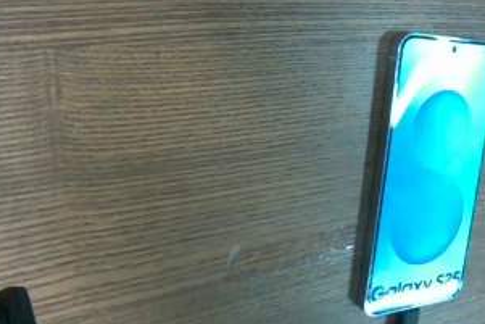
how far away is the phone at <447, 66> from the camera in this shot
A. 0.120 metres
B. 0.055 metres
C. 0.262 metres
C.
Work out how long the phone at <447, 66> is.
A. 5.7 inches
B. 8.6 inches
A.
